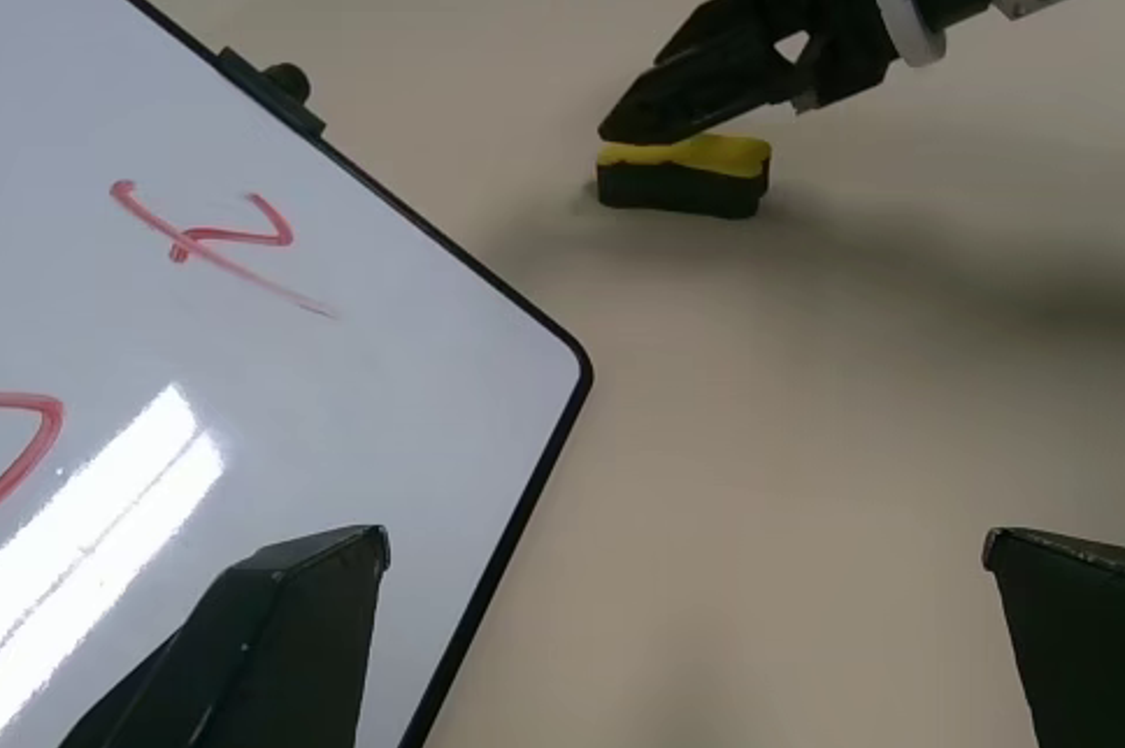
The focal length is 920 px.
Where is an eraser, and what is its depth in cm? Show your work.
Position in the image: (684, 173)
Endpoints: (598, 176), (768, 176)
Apparent span = 768 − 598 = 170 px
Actual span ≈ 6.6 cm
Depth = focal length × actual span / apparent span = 920 × 6.6 / 170 = 35.7 cm
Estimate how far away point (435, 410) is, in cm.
23.2
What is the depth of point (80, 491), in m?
0.165
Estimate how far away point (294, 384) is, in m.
0.208
